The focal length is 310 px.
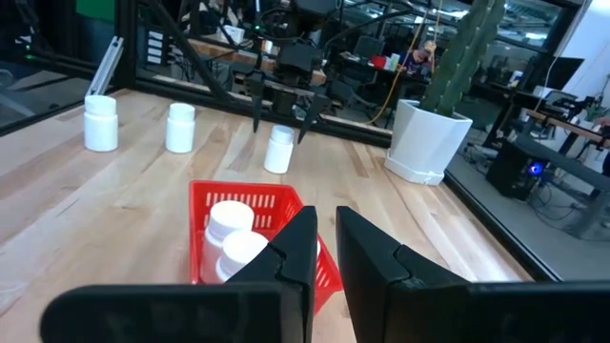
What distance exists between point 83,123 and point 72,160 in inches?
5.20

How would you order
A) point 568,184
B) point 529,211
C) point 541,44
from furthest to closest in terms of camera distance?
point 541,44 > point 568,184 > point 529,211

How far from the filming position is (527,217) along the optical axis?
8.861 feet

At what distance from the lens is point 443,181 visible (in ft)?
2.191

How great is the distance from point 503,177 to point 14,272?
11.793ft

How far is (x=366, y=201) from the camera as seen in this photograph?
1.656 feet

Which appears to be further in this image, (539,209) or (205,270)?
(539,209)

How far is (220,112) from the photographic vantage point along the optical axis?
0.717m

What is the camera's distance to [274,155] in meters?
0.505

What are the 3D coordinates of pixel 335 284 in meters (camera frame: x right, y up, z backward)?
(0.026, -0.087, -0.237)

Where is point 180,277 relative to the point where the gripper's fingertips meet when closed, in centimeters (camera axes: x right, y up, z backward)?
(-12.2, -7.9, -17.1)

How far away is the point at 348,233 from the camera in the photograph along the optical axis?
0.287 ft

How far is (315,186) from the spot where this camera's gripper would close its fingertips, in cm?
40.2

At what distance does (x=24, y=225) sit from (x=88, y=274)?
3.75 inches

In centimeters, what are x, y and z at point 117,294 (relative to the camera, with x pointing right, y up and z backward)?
(-2.0, -1.3, -3.3)

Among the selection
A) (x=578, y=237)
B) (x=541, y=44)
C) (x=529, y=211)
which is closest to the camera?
(x=578, y=237)

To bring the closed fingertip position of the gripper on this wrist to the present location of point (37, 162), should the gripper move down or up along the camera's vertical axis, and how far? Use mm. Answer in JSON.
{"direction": "up", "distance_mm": 29}

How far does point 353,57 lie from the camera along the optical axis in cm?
349.0

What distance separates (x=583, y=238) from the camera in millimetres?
2574

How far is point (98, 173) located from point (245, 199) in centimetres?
20.3

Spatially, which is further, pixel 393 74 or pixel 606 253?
pixel 393 74

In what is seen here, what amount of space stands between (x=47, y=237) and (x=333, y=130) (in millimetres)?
603

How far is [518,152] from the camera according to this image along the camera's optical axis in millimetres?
2923

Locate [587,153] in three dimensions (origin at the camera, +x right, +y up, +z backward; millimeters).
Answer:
(2541, 153, -2724)

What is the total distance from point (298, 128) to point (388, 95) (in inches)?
121.04

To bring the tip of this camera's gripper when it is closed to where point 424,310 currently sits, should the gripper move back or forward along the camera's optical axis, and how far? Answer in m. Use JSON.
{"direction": "back", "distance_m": 0.060}
